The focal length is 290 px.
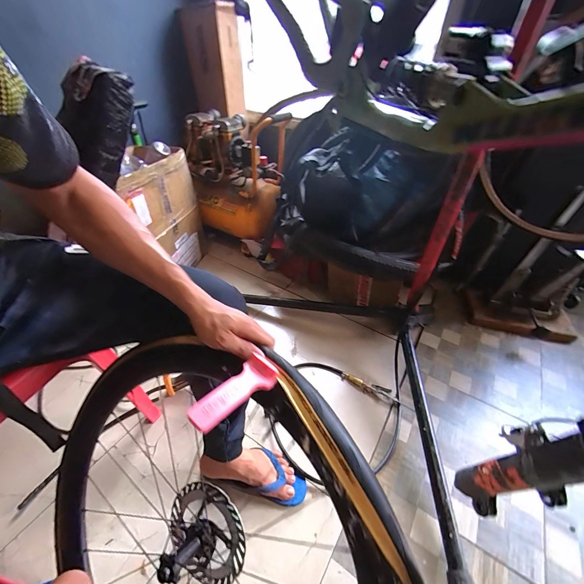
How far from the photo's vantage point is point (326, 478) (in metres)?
0.353

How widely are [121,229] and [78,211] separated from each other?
51mm

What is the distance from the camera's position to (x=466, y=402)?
90.5 centimetres

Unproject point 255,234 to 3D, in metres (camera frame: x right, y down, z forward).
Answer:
(-0.168, -0.262, 1.324)

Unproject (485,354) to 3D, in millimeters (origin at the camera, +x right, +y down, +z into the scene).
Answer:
(706, 228, 1050)

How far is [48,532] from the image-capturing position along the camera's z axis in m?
0.641

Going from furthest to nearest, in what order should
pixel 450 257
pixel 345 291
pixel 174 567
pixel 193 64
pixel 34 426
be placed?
pixel 193 64 → pixel 345 291 → pixel 450 257 → pixel 34 426 → pixel 174 567

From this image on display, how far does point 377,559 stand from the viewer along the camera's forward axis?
1.045 ft

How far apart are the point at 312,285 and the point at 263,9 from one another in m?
1.082

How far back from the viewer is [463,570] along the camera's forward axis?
58.5 cm

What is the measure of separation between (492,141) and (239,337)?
16.59 inches

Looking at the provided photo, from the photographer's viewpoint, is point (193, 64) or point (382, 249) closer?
point (382, 249)

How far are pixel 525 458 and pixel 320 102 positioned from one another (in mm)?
1365

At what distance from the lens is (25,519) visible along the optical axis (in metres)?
0.647

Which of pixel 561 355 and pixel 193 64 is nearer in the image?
pixel 561 355

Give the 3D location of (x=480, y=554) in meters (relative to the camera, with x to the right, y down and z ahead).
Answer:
(0.421, 0.585, 0.642)

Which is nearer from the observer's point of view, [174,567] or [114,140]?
[174,567]

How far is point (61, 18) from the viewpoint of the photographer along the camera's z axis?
1.218 m

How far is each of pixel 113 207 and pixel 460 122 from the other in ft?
1.551

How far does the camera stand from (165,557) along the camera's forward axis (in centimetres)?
41.8

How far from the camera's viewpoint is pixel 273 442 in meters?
0.796

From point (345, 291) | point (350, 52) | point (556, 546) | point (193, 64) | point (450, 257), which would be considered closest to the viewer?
point (350, 52)

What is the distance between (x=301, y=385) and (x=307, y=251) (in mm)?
776
